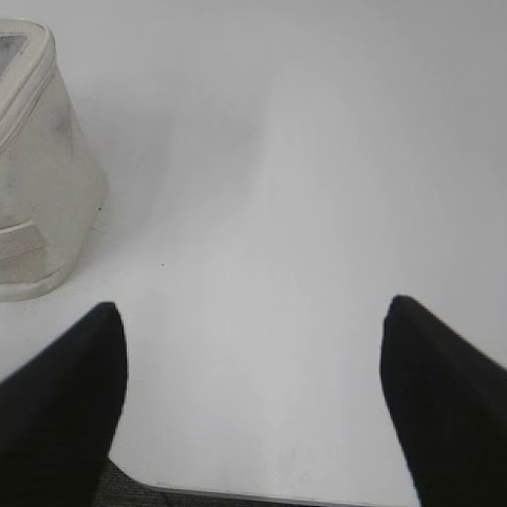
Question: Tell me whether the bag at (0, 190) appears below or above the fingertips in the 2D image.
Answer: Above

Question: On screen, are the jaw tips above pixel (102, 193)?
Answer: No

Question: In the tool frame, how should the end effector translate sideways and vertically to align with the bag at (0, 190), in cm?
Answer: Left by 14.3 centimetres / down by 2.8 centimetres

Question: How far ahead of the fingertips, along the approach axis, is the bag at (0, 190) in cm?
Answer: About 18.7 centimetres

